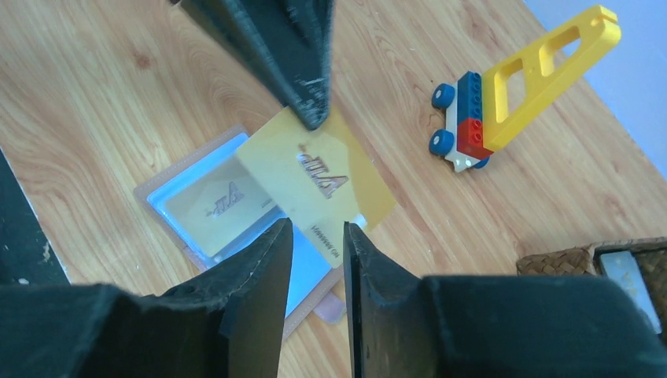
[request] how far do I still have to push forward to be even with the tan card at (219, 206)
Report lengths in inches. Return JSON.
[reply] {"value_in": 2.9}
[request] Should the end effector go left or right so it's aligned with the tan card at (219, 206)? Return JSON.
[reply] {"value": "left"}
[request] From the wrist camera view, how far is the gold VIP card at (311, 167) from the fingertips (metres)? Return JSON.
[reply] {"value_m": 0.033}
